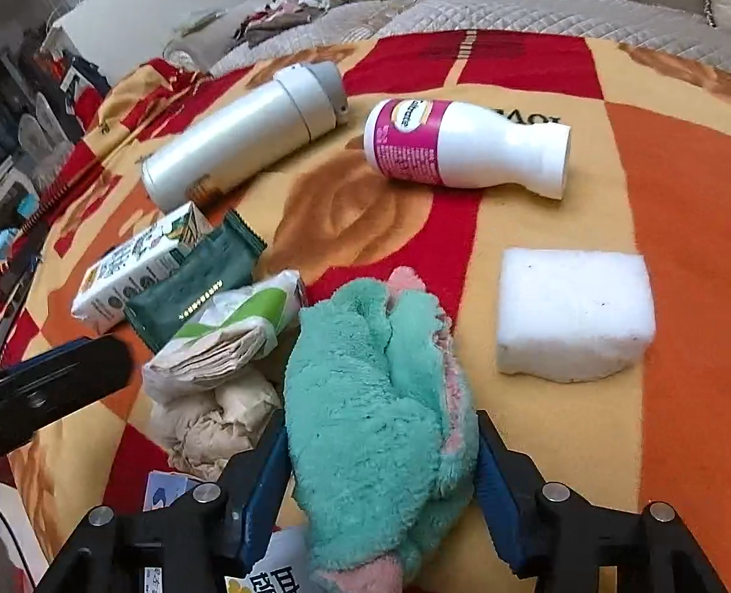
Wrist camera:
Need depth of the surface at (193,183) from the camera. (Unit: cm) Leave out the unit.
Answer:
25.4
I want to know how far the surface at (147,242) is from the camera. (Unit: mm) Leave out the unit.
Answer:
221
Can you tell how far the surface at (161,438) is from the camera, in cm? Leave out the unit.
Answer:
13.3
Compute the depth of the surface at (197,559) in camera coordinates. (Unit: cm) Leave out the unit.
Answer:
5.2
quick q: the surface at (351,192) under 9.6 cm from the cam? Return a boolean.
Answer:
false
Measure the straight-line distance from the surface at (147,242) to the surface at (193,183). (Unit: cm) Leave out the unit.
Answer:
6.0
